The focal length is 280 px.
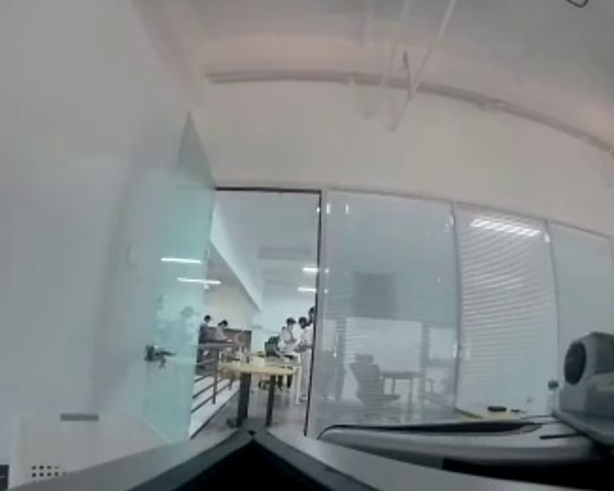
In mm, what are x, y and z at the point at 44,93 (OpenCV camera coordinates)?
(-750, -505, 607)

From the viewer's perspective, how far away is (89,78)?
806 mm

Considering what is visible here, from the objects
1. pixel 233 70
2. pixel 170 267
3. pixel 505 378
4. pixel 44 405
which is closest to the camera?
pixel 44 405

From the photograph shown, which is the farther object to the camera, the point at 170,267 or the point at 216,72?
the point at 216,72

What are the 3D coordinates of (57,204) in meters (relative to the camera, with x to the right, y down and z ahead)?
(-0.775, -0.162, 0.702)

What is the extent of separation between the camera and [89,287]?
85.5cm

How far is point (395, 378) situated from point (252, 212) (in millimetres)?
1874

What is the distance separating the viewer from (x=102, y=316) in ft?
3.027

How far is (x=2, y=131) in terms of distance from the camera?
476 mm

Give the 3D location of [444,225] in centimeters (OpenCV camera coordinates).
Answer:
(113.2, -18.0, 233.8)

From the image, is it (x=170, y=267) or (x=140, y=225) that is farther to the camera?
(x=170, y=267)

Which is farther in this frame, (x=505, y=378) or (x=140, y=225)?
(x=505, y=378)

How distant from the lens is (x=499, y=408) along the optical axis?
1.797m

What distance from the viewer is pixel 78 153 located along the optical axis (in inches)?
31.10

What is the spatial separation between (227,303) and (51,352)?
2.410 meters

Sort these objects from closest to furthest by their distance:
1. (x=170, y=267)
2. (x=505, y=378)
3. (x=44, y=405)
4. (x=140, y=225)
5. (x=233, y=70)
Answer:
1. (x=44, y=405)
2. (x=140, y=225)
3. (x=170, y=267)
4. (x=505, y=378)
5. (x=233, y=70)

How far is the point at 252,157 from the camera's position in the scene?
7.761 ft

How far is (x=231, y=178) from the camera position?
229.0 cm

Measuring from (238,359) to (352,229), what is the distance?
1.894 meters

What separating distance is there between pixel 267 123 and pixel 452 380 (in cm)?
258.6

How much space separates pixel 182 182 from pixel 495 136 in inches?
114.02

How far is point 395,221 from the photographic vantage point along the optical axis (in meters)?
2.307

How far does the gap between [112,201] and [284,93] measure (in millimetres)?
2102
